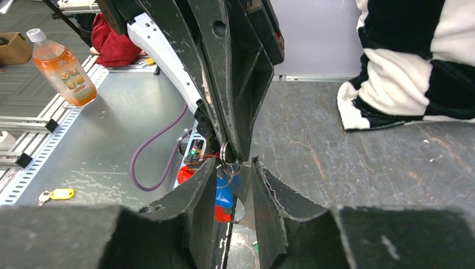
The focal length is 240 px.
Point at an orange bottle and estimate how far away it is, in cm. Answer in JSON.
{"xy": [56, 63], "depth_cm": 56.6}
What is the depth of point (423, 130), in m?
0.520
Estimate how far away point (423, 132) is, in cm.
51.8
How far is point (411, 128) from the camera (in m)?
0.527
